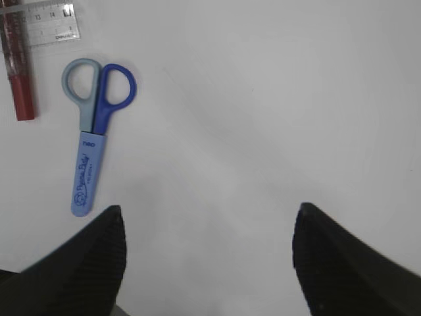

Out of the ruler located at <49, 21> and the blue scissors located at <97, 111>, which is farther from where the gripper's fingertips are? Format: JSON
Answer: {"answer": "ruler"}
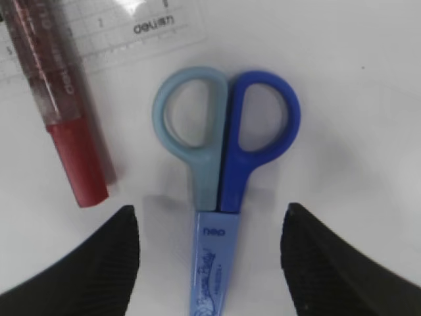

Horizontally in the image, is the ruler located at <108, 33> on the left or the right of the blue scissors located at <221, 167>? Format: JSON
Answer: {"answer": "left"}
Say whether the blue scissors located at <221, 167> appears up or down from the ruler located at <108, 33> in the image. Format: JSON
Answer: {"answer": "down"}
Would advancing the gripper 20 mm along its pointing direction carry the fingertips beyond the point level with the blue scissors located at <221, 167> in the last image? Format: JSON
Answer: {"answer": true}
